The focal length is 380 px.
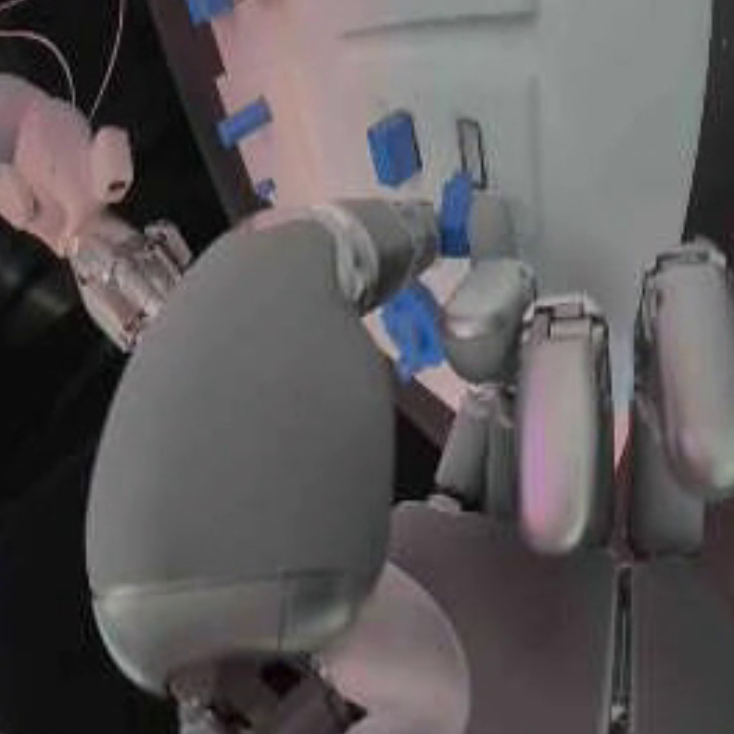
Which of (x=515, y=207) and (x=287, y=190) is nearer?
(x=515, y=207)

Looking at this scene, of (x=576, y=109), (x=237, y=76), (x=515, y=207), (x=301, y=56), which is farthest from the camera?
(x=237, y=76)

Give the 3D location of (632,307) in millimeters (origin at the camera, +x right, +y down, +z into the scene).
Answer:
(95, -14, 113)

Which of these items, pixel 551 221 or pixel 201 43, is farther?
pixel 201 43

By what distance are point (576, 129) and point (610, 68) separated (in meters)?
0.02

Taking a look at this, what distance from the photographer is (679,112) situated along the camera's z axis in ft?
0.22

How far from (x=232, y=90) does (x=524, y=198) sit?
0.30 metres

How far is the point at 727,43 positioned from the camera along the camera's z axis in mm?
48

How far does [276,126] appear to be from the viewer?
26.2 centimetres

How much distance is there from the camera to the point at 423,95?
132mm

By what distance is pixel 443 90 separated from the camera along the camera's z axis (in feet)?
0.40

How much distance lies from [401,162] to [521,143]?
0.06 m

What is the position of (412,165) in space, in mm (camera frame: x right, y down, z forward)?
(19, -70, 152)

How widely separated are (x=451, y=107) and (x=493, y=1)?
40 mm

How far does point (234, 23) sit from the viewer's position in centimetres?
23.5

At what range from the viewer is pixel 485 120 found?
115 millimetres

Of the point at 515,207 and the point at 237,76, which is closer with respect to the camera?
the point at 515,207

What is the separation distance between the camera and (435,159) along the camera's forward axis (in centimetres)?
14.6

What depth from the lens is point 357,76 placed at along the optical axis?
6.32 inches

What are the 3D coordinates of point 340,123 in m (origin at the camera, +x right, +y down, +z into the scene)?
(-0.017, -0.109, 0.194)

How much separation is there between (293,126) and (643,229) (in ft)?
0.74

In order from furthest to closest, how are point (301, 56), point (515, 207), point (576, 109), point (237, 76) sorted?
1. point (237, 76)
2. point (301, 56)
3. point (515, 207)
4. point (576, 109)

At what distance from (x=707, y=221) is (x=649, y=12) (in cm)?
5.2
